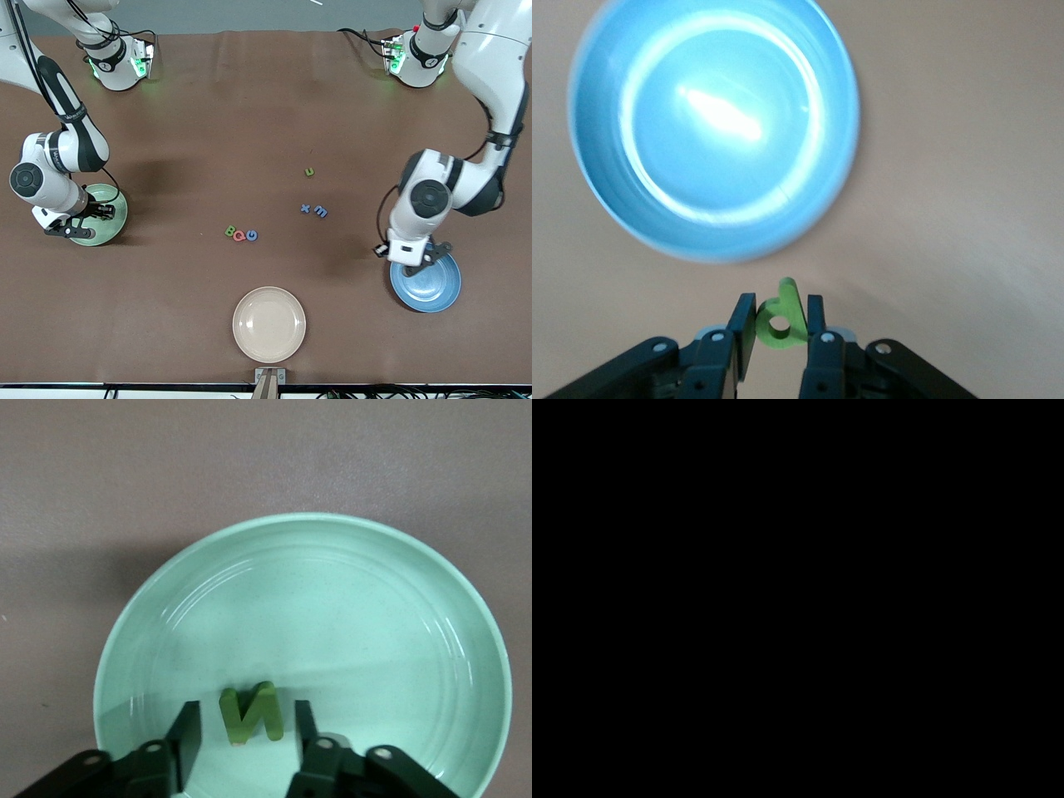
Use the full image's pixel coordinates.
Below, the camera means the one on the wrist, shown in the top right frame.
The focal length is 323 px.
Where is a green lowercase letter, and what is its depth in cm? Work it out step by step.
Position in the image: (781, 314)
Edge pixels: (755, 321), (802, 308)
Apparent size = √((802 − 755)² + (321 − 308)²) = 49 px
Real size ≈ 2.3 cm
Distance from the camera = focal length × real size / apparent size = 323 × 2.3 / 49 = 15.2 cm
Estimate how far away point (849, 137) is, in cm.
20.8
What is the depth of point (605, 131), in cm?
23.4
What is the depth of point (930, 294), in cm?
23.6
